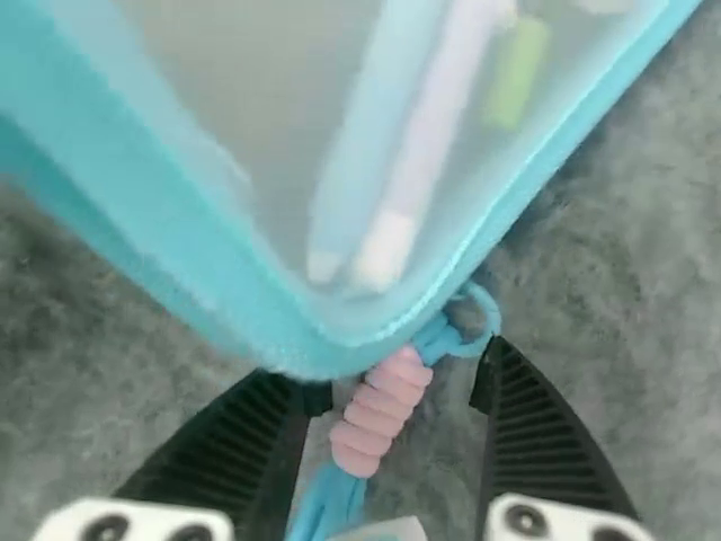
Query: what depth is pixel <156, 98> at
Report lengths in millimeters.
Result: 125 millimeters
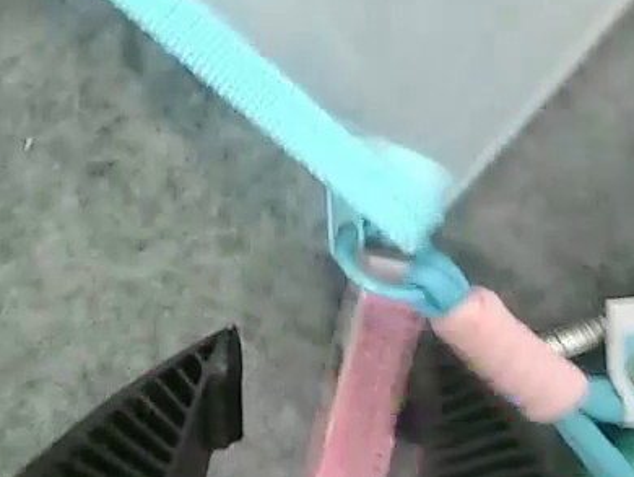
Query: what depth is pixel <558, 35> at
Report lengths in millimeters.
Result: 172 millimeters
